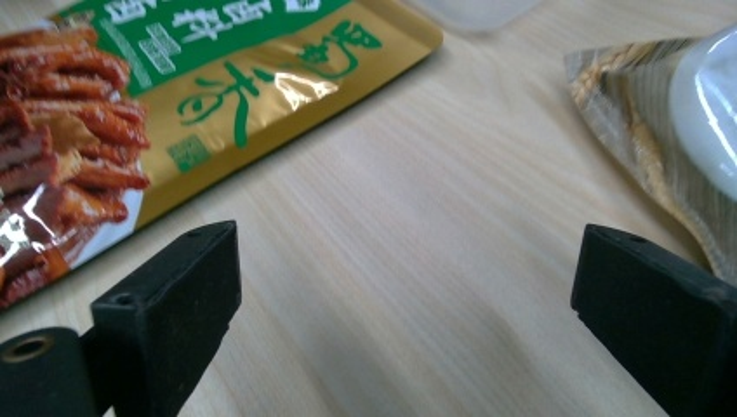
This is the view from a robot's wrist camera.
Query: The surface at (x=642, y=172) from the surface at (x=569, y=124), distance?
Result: Around 0.037 metres, point to point.
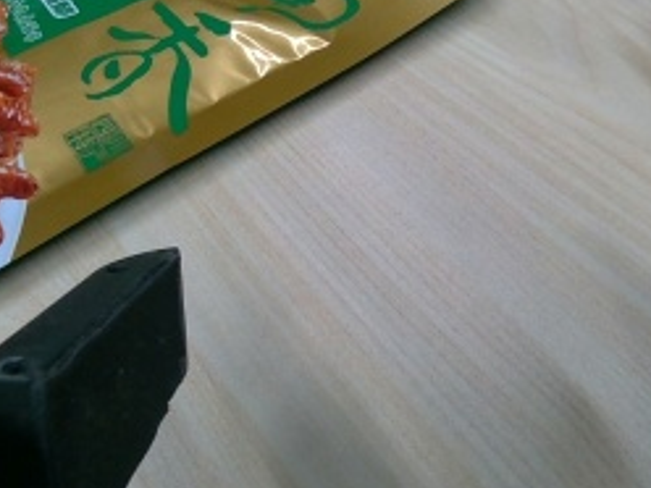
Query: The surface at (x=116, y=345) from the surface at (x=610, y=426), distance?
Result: Around 0.095 metres, point to point.
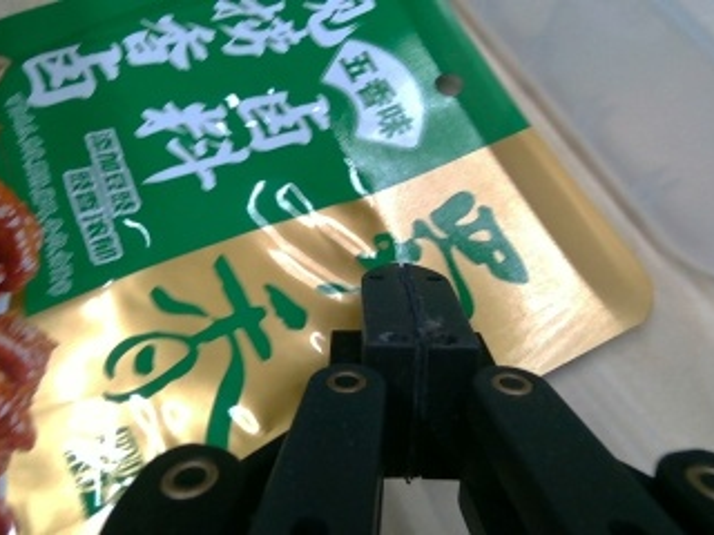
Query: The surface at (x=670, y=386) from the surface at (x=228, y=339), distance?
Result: Around 0.103 metres, point to point.
